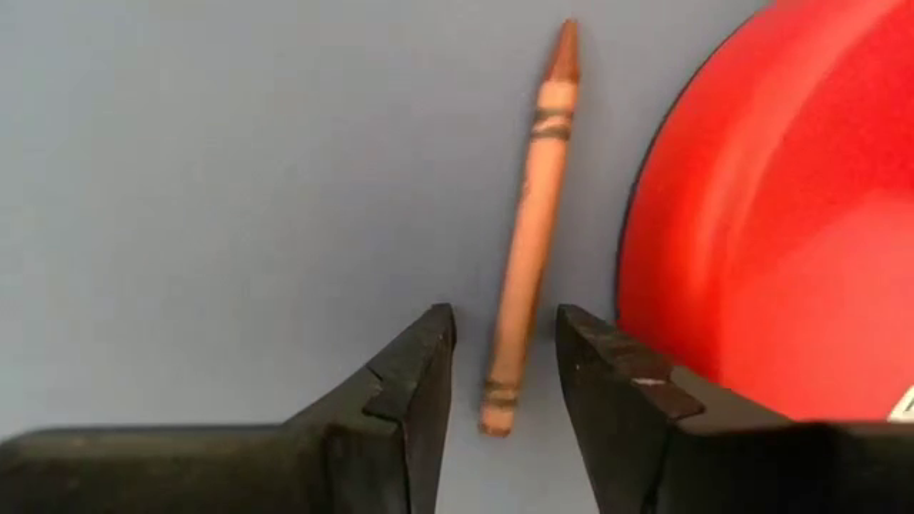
### How far left/right must the TCP travel to sit in line with the thin crayon (cm)?
right: 0.5

### on the wrist cam picture how far up or down is the thin crayon from where the fingers aim
I need it in cm.
up: 2.6

